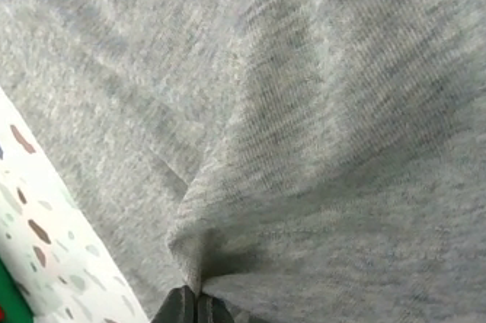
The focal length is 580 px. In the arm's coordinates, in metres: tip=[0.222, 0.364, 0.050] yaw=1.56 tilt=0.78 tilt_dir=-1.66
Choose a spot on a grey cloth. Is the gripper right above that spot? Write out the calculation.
Grey cloth: at (351, 105)
Going straight down, the gripper lands at: (273, 240)
Offset right in the picture ~ 0.020 m
Offset up in the picture ~ 0.061 m
Picture right, in the arm's axes = (cos(yaw), sin(yaw)) = (cos(1.56), sin(1.56)) = (0.011, 1.000)
Picture up, in the arm's axes = (-sin(yaw), cos(yaw)) = (-1.000, 0.011)
Move = offset right * picture right + offset up * picture up = 0.020 * (0.011, 1.000) + 0.061 * (-1.000, 0.011) = (-0.061, 0.021) m
Target = tip + move = (0.222, 0.364) + (-0.061, 0.021) = (0.161, 0.385) m
Distance to move = sqrt((-0.061)**2 + 0.021**2) = 0.065 m
Lined up (within 0.02 m)? 0.065 >= 0.02, so no
